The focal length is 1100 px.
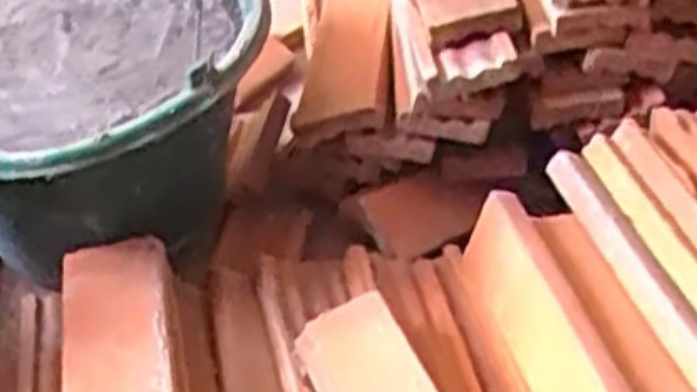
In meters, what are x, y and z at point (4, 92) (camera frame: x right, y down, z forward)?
(-0.213, -0.064, 0.680)

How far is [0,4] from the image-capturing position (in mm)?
741

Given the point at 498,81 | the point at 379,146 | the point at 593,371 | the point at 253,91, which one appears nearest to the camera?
the point at 593,371

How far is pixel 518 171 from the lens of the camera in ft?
2.473

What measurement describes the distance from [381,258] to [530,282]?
0.120 meters

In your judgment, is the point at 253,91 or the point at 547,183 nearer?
the point at 547,183

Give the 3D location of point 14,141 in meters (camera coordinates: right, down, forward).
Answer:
(-0.194, -0.032, 0.638)

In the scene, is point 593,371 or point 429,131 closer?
point 593,371

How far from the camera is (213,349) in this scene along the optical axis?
0.691 m

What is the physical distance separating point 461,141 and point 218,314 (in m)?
0.199

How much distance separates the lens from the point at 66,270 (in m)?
0.698

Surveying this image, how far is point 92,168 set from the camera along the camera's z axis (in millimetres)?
633

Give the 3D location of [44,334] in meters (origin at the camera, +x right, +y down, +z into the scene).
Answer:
(-0.199, 0.090, 0.724)

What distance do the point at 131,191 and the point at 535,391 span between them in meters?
0.265

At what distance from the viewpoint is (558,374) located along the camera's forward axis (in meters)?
0.638

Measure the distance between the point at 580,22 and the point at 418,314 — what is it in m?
0.220

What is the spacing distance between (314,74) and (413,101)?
0.111m

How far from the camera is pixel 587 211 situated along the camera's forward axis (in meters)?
0.672

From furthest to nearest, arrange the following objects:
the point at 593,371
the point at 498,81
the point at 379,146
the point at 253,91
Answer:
the point at 253,91, the point at 379,146, the point at 498,81, the point at 593,371

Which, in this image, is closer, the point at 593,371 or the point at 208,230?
the point at 593,371

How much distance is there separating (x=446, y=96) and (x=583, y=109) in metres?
0.121

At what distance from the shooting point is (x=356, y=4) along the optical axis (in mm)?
797

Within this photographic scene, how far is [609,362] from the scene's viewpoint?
24.39 inches
